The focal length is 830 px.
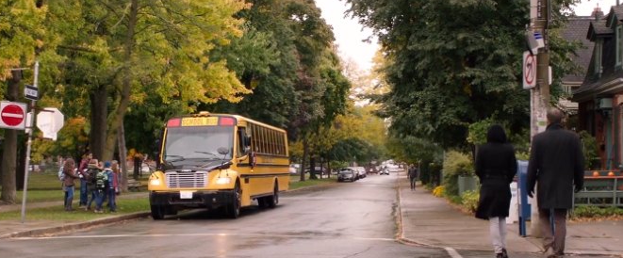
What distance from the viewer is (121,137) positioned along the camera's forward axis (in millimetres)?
41053

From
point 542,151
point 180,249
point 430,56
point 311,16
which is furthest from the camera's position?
point 311,16

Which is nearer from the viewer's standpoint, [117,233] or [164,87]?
[117,233]

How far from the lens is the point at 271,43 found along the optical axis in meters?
44.1

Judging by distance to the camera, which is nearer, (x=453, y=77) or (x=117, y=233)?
(x=117, y=233)

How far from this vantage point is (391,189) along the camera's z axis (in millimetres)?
50568

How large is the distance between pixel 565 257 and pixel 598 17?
29.5m

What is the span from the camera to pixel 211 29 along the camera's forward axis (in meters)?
25.9

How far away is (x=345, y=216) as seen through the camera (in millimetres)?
22250

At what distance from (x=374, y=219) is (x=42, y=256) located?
11.0 metres

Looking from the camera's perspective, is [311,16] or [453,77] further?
[311,16]

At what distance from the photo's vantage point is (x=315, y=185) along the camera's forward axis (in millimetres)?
60749

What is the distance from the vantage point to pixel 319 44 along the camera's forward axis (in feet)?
178

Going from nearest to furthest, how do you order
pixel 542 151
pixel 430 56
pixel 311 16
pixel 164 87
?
pixel 542 151, pixel 430 56, pixel 164 87, pixel 311 16

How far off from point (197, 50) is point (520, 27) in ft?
32.4

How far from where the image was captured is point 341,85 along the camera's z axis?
59869 millimetres

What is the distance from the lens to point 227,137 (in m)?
22.3

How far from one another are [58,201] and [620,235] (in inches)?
828

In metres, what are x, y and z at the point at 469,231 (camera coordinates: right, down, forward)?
(2.93, 1.90, 15.47)

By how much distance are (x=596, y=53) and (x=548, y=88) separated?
51.4ft

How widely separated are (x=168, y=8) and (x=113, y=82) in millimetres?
3108

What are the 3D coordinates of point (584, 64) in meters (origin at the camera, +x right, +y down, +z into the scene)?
(11.61, -2.74, 35.69)

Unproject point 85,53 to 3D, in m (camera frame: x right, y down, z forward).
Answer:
(-7.15, -2.40, 26.11)
